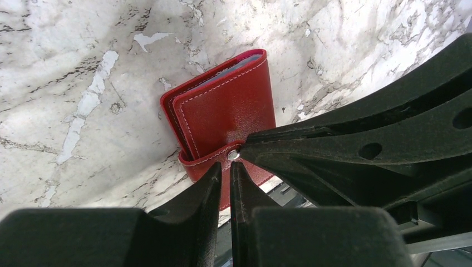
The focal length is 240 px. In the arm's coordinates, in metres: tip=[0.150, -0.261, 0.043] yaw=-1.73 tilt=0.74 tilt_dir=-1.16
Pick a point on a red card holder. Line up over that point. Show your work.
Red card holder: pixel (219, 108)
Where the gripper would land: (216, 158)
Gap right in the picture ≈ 0.005 m
Gap up in the picture ≈ 0.033 m
Picture right, in the arm's axes = (cos(yaw), sin(yaw)) = (cos(-1.73), sin(-1.73)) = (-0.159, -0.987)
Picture up, in the arm's axes = (-sin(yaw), cos(yaw)) = (0.987, -0.159)
Move = gap right × picture right + gap up × picture up = 0.005 × (-0.159, -0.987) + 0.033 × (0.987, -0.159) = (0.032, -0.010) m
Target = tip + move = (0.150, -0.261) + (0.032, -0.010) = (0.182, -0.271) m
Length of the move = √(0.032² + (-0.010)²) = 0.034 m
Lined up before moving (within 0.02 m)? 0.034 ≥ 0.02, so no
